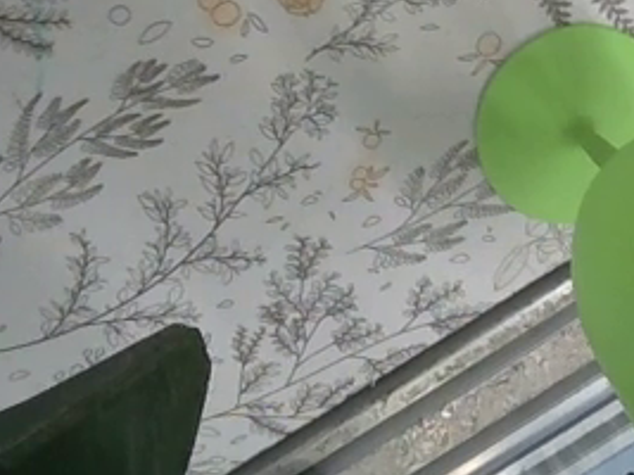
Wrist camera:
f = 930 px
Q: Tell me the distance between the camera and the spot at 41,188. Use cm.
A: 32.5
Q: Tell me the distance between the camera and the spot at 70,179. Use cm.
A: 32.4
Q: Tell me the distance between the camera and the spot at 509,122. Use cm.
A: 32.2
